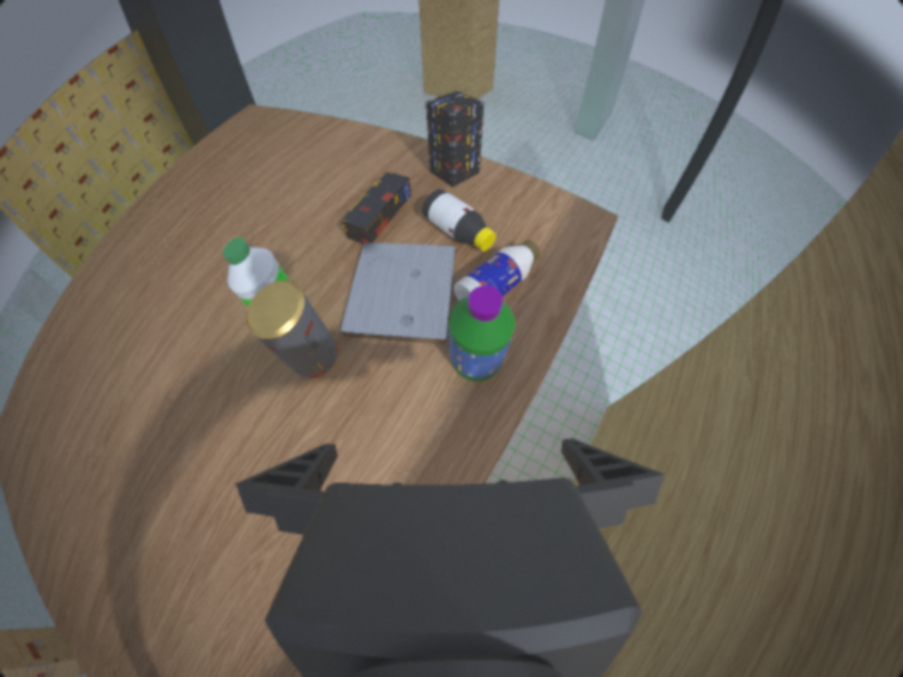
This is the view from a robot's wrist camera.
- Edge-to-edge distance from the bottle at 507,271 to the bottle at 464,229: 23 mm
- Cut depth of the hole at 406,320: 9 mm
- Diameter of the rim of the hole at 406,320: 17 mm
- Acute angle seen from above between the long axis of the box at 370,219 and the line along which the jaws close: 62°
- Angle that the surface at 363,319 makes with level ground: 0°
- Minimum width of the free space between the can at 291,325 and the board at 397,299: 11 mm
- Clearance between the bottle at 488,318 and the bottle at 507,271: 14 mm
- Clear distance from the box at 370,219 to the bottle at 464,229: 48 mm
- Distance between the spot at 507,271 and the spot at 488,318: 136 mm
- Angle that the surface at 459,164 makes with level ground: 90°
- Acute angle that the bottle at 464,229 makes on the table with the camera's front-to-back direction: 44°
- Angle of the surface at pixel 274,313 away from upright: 90°
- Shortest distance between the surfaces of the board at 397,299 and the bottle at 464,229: 10 mm
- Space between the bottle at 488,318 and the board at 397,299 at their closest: 8 mm
